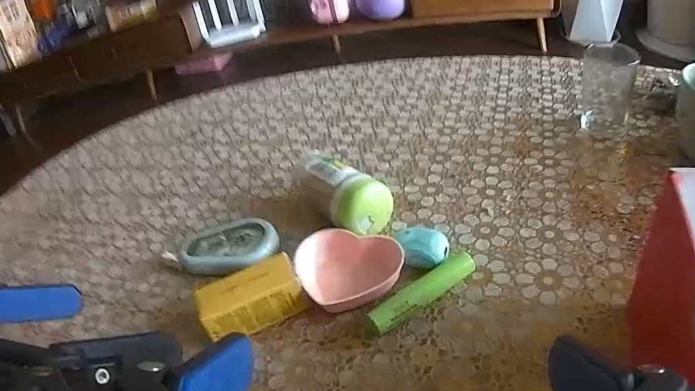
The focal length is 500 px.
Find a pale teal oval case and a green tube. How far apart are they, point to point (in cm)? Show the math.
Pale teal oval case: pixel (229, 245), depth ≈ 37.3 cm
Green tube: pixel (419, 292), depth ≈ 31.5 cm
Gap in the image plane ≈ 14.7 cm
Depth gap = 37.3 − 31.5 = 5.8 cm
Straight-line distance = √(gap in the image plane² + depth gap²) = √(14.7² + 5.8²) = 15.8 cm
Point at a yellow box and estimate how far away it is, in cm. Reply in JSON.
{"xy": [251, 294], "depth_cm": 30.7}
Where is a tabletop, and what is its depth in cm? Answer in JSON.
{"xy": [481, 142], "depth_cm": 45.8}
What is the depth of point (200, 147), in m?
0.521
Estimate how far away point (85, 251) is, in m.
0.410
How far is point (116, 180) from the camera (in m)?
0.499
